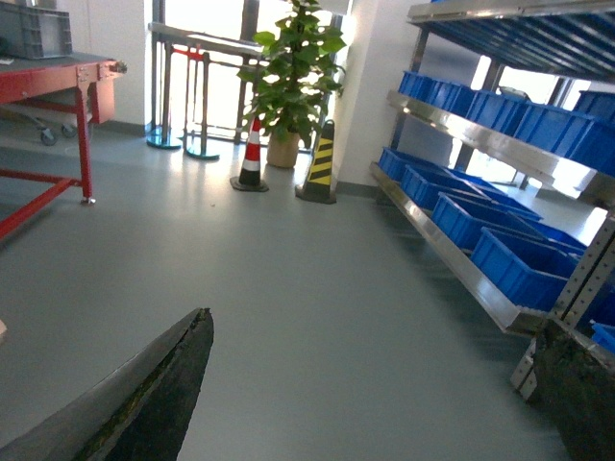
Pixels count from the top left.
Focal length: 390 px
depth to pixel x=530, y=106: 151 centimeters
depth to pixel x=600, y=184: 123 centimeters
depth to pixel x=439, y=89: 227 centimeters
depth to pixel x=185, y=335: 8 centimeters
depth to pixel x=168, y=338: 9 centimeters
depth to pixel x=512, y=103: 165 centimeters
